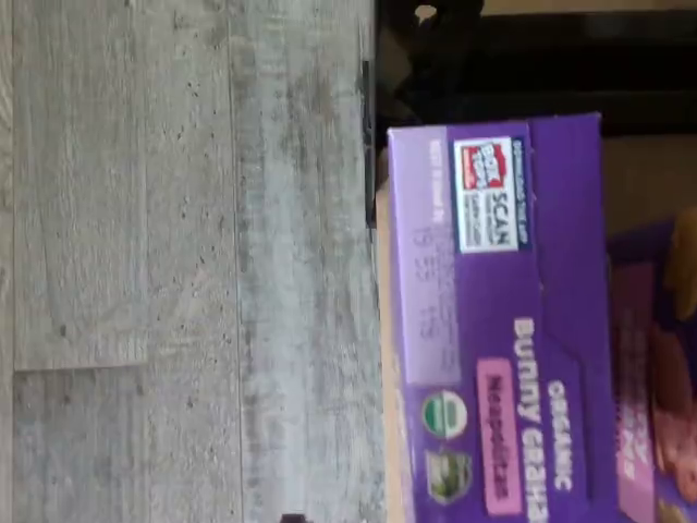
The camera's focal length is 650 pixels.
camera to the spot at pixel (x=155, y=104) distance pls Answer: 43.1 cm or so.
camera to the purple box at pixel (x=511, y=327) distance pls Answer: 14.1 cm or so.
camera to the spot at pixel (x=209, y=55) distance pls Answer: 43.4 cm or so.
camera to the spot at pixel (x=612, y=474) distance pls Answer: 14.0 cm or so.
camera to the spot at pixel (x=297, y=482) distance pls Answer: 40.8 cm or so.
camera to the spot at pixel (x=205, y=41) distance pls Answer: 43.5 cm or so.
